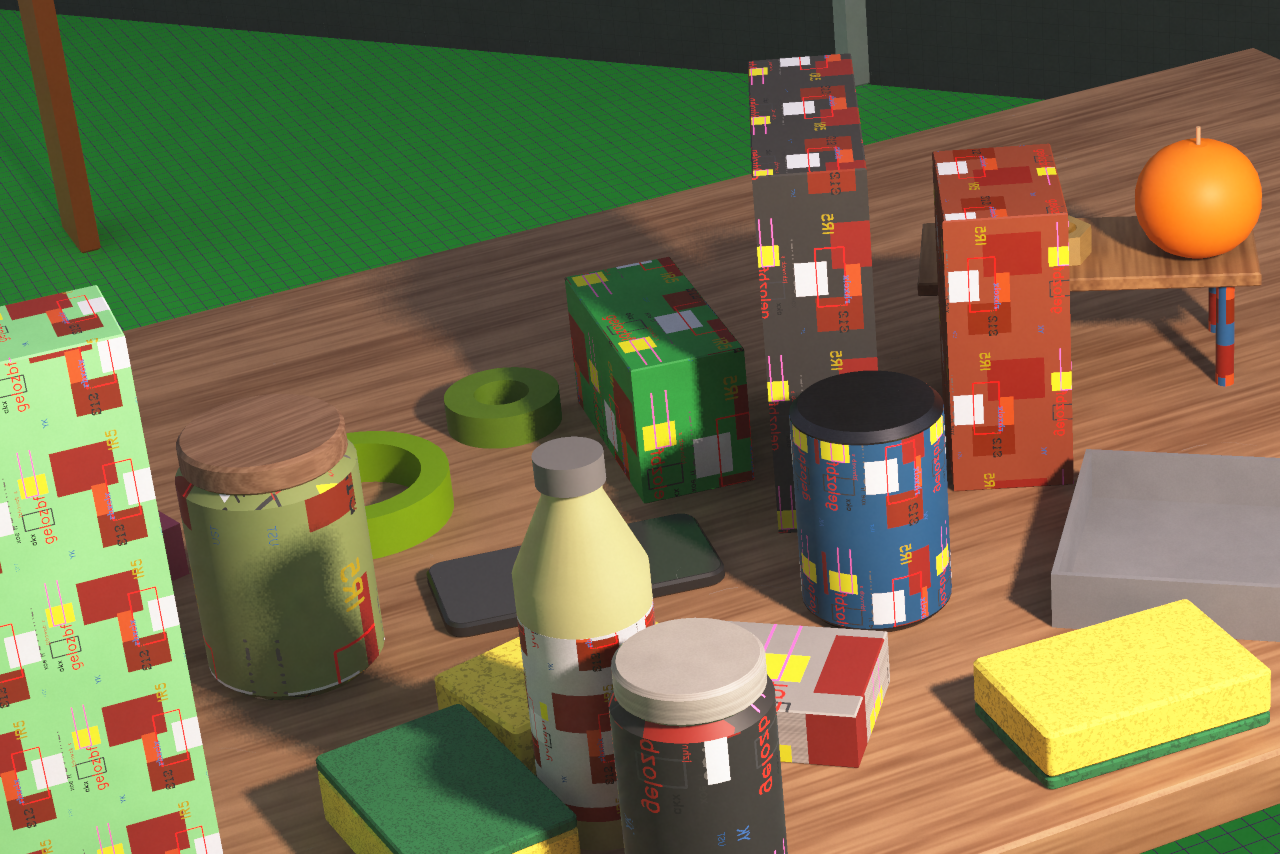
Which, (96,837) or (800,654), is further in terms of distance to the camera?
(800,654)

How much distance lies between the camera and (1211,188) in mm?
1498

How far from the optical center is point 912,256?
1749 mm

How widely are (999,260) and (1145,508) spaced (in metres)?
0.150

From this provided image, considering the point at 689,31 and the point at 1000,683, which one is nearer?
the point at 1000,683

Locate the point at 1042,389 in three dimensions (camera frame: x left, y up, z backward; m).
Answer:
(-0.209, 0.019, -1.438)

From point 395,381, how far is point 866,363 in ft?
1.192

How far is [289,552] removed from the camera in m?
1.299

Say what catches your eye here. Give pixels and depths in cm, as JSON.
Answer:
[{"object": "can", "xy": [871, 500], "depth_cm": 131.0}]

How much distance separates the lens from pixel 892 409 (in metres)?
1.316

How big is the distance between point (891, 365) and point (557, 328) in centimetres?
21.7

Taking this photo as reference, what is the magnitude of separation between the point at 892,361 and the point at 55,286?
2.584 metres

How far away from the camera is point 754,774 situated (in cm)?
111.6

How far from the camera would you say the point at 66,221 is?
13.598 ft

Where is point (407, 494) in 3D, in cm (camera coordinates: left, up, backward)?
(12.3, -3.6, -146.9)

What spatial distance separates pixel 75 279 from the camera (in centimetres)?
401.4

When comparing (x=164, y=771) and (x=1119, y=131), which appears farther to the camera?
(x=1119, y=131)

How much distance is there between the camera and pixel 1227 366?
1544 mm
